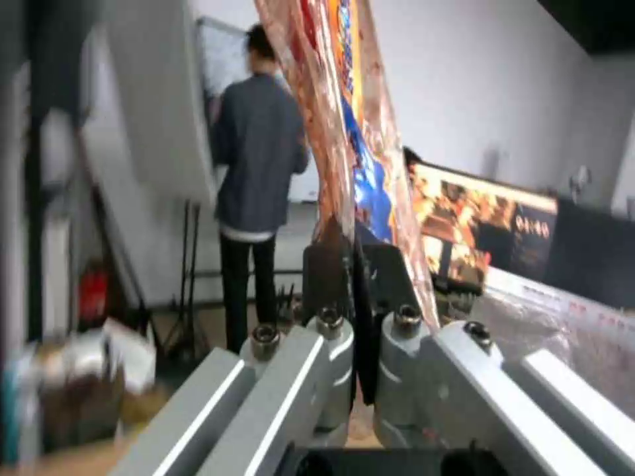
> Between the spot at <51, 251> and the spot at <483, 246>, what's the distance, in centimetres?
185.7 cm
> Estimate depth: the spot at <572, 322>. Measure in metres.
0.482 m
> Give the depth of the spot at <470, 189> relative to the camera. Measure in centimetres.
141.5 cm
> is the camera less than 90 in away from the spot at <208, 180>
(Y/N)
Y
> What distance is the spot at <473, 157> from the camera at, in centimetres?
430.5 cm
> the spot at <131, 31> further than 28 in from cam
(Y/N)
Y
